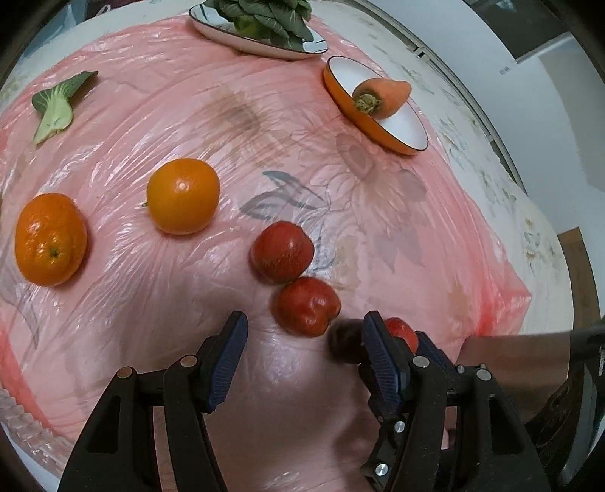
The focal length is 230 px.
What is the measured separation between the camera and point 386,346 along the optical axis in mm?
85

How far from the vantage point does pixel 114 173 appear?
0.090 meters

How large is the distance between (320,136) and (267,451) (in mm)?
222

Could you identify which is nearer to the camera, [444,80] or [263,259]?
[263,259]

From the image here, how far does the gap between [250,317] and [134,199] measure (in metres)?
0.091

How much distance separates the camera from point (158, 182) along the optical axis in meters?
0.085

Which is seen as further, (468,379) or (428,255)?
(428,255)

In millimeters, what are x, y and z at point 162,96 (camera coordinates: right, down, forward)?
(-95, -107, 108)

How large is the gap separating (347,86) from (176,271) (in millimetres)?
258

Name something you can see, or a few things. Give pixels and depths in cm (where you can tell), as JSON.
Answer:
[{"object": "pink plastic sheet", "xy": [265, 125], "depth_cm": 14.4}, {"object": "loose leaf", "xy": [57, 102]}]

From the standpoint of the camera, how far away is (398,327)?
0.445ft

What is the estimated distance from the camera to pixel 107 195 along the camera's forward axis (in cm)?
8.8

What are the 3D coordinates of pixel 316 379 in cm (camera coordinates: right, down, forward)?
(0.7, 7.3, 12.3)

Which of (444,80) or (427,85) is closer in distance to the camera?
(427,85)

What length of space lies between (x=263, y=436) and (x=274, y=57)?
314mm

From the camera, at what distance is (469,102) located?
41.73 inches

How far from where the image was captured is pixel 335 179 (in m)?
0.165

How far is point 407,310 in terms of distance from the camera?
169 mm
